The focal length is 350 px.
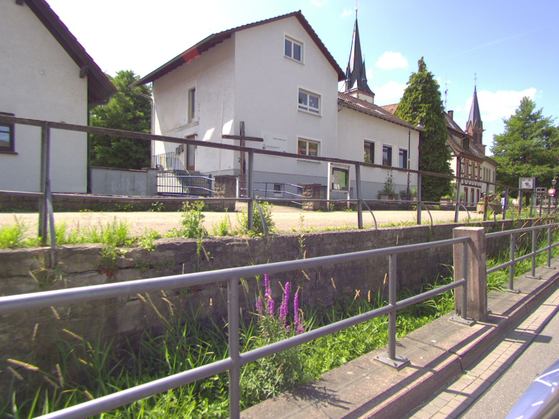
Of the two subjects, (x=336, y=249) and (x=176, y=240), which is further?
(x=336, y=249)

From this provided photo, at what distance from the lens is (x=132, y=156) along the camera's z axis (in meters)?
30.5

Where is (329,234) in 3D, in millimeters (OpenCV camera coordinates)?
(635, 300, 4522)

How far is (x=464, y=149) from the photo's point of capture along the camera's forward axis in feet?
114

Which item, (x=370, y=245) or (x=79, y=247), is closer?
(x=79, y=247)

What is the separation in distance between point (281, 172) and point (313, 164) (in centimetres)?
266

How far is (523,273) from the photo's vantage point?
746 cm

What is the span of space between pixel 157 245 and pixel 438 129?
32.6 m

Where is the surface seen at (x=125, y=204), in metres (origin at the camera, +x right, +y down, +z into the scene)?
(-3.56, -0.11, 7.97)

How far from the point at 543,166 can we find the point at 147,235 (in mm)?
54422

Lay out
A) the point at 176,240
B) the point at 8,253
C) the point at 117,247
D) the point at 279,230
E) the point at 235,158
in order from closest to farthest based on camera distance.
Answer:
1. the point at 8,253
2. the point at 117,247
3. the point at 176,240
4. the point at 279,230
5. the point at 235,158

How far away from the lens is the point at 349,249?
15.6 ft

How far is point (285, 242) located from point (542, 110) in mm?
59824

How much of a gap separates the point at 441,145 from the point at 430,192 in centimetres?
435

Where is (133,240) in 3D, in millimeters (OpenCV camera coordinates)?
(-1315, 264, 3116)

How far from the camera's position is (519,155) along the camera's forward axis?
49218mm

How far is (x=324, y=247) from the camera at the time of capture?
14.7 feet

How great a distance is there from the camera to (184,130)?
65.6ft

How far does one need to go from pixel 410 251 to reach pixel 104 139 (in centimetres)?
3091

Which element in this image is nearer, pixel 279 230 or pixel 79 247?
pixel 79 247

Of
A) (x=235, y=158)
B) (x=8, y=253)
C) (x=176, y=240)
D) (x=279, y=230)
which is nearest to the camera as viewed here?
(x=8, y=253)

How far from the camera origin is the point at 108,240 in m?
3.08

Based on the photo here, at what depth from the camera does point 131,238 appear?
3.23 metres
